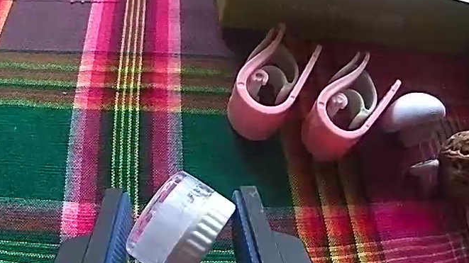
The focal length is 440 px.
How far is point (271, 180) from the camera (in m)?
0.145
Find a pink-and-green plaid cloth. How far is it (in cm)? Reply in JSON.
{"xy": [9, 118], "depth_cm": 14.7}
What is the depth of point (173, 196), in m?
0.105
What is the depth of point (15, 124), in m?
0.146
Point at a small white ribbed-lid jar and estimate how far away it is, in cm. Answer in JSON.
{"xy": [183, 235], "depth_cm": 10.0}
